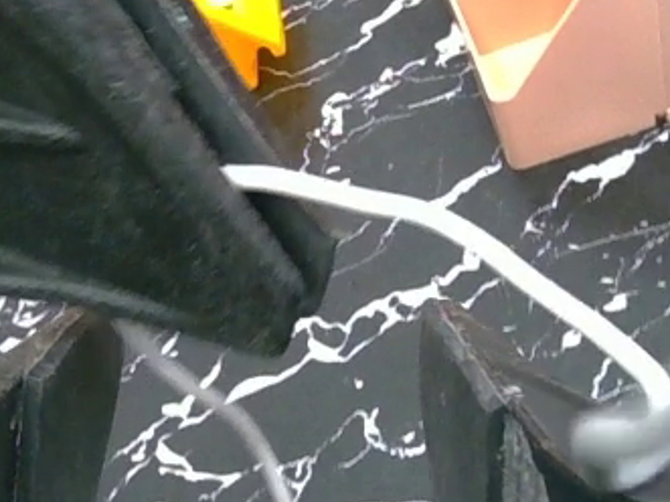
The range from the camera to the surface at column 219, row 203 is 3.9 in.
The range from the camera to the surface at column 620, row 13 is 13.0 in.
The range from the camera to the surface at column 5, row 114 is 3.7 in.
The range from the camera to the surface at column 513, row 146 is 14.8 in.
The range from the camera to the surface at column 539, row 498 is 2.9 in.
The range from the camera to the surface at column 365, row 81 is 18.1 in.
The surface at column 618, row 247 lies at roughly 13.5 in from the camera.
